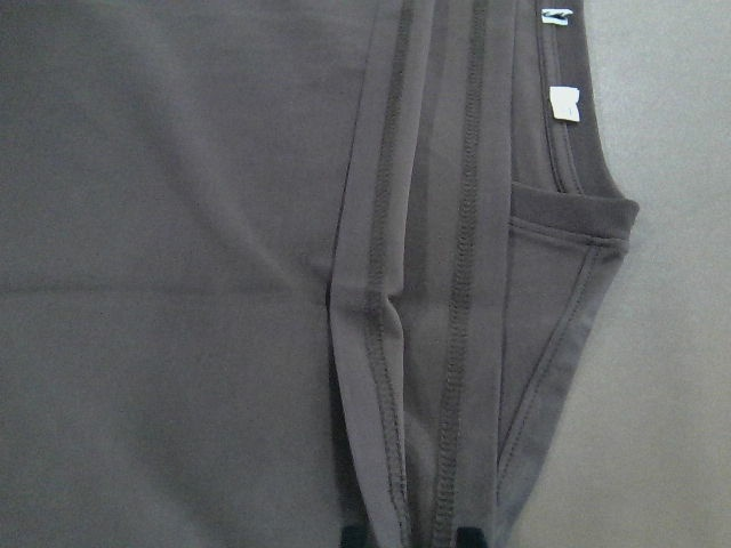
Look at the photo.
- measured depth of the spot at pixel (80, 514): 0.188 metres
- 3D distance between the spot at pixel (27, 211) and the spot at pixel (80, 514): 0.133 metres
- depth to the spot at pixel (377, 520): 0.175 metres
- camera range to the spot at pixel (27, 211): 0.236 metres
